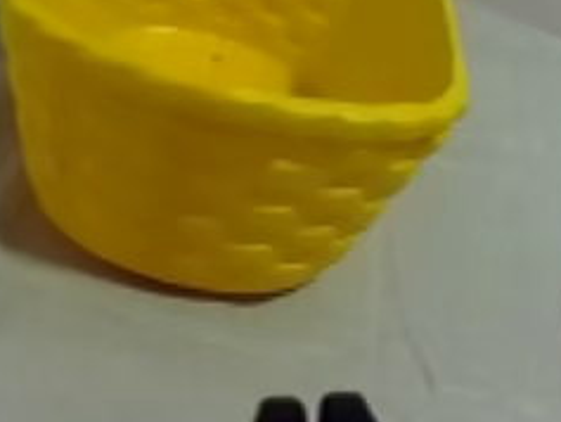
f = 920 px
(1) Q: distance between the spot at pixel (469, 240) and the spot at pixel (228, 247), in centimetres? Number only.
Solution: 15.3
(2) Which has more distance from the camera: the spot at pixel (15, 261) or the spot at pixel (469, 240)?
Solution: spot at pixel (469, 240)
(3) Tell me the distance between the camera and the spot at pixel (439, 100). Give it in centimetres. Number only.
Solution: 34.1
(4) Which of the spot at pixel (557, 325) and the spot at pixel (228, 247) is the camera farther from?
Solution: spot at pixel (557, 325)
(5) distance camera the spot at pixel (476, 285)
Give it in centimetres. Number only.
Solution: 43.6
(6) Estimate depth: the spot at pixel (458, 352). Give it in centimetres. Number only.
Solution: 39.9
